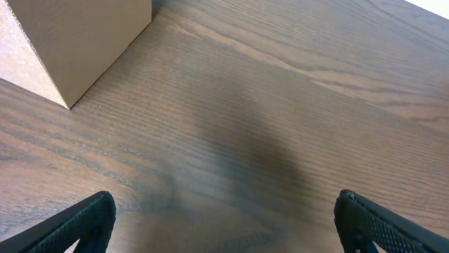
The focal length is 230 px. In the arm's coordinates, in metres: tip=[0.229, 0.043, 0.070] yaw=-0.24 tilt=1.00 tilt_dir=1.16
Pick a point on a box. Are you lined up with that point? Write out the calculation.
Box: pixel (66, 37)
Going straight down, the gripper lands at: (193, 232)
Gap right in the image ≈ -0.103 m
Gap up in the image ≈ 0.110 m
Image right, in the arm's axes = (cos(yaw), sin(yaw)) = (cos(-0.24), sin(-0.24)) = (0.971, -0.238)
Image up, in the arm's axes = (-sin(yaw), cos(yaw)) = (0.238, 0.971)
Move = gap right · image right + gap up · image up = -0.103 · (0.971, -0.238) + 0.110 · (0.238, 0.971) = (-0.074, 0.131) m
Target = tip + move = (0.229, 0.043) + (-0.074, 0.131) = (0.155, 0.174) m
Length of the move = √((-0.074)² + 0.131²) = 0.150 m
Lined up (within 0.02 m)? 0.150 ≥ 0.02, so no
